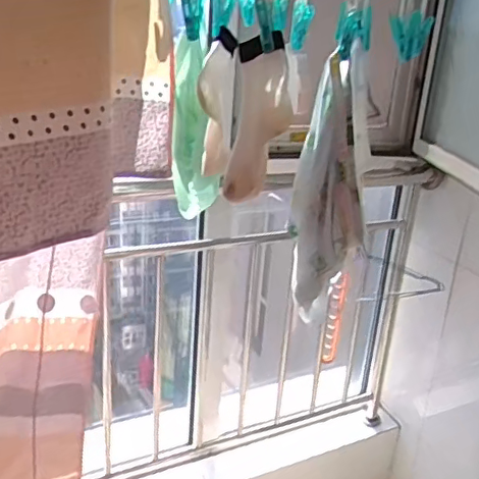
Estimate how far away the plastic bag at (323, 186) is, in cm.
69.2
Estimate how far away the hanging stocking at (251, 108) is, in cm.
69.7
